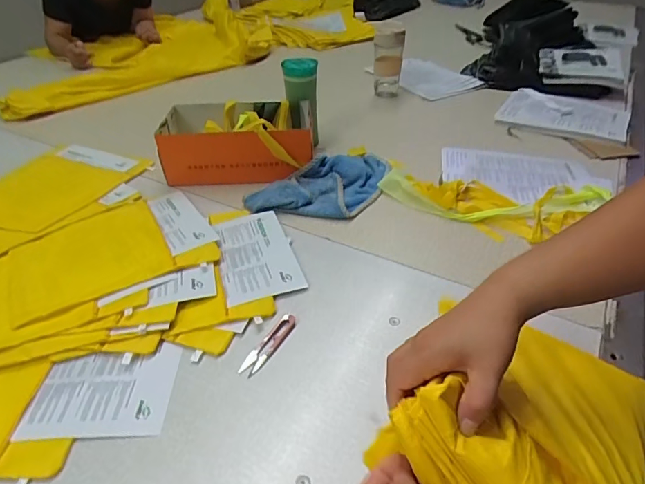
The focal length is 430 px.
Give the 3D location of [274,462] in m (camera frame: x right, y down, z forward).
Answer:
(-0.050, 0.230, 0.451)

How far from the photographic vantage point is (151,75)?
1400 mm

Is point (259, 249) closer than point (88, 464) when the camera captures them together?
No

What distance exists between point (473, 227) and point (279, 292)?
0.37m

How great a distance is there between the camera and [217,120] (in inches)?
36.37

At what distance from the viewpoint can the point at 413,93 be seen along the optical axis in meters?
1.36

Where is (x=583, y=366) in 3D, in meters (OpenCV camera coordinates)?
(0.301, 0.144, 0.499)

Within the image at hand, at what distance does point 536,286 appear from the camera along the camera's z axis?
348 mm

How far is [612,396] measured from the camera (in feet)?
1.52

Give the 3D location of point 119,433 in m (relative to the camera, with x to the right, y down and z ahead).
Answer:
(-0.225, 0.213, 0.480)

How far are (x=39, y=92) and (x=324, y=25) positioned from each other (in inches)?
47.19

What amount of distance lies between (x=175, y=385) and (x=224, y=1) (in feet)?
6.07

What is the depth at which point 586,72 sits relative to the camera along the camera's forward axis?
1.45m

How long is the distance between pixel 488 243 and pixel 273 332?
394 millimetres

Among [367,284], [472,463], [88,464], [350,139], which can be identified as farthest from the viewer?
[350,139]

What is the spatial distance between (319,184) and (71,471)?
1.956ft

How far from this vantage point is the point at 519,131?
112.0 cm

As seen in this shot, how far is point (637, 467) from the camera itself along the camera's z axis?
15.21 inches

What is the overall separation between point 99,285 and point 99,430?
0.24 m

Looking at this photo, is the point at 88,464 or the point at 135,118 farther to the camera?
the point at 135,118

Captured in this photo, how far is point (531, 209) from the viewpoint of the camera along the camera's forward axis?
77.9 cm

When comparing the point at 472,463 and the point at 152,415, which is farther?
the point at 152,415

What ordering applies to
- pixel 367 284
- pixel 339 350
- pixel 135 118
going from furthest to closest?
pixel 135 118, pixel 367 284, pixel 339 350
